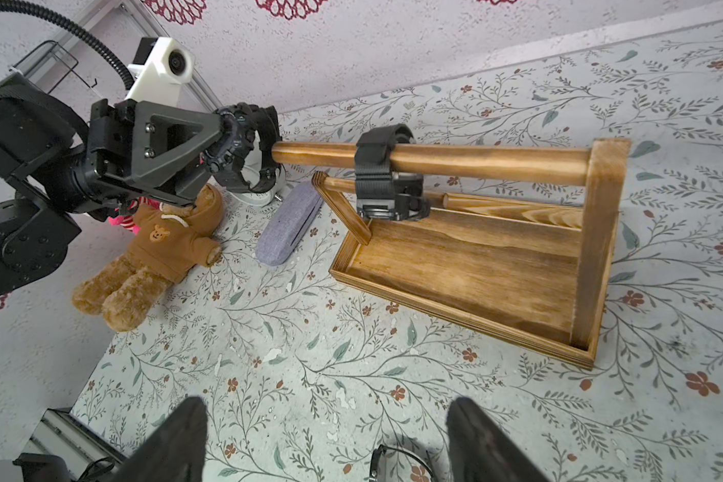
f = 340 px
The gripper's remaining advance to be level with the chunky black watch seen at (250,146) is 22.0 centimeters.
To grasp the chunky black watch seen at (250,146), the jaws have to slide left.
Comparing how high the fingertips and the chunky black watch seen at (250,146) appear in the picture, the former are lower.
